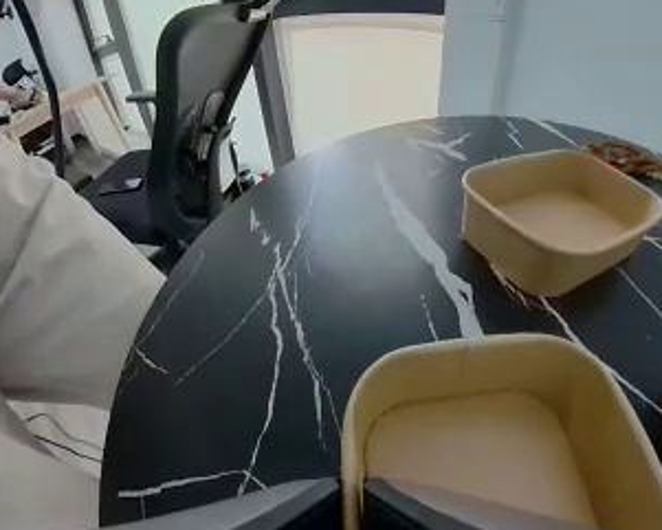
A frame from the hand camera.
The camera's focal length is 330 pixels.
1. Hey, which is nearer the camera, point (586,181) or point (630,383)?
point (630,383)
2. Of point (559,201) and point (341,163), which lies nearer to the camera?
point (559,201)
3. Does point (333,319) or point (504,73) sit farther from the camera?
point (504,73)
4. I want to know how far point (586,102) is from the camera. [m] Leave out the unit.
0.443
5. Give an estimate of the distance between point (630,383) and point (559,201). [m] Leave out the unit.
0.187
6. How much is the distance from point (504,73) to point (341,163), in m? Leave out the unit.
0.384
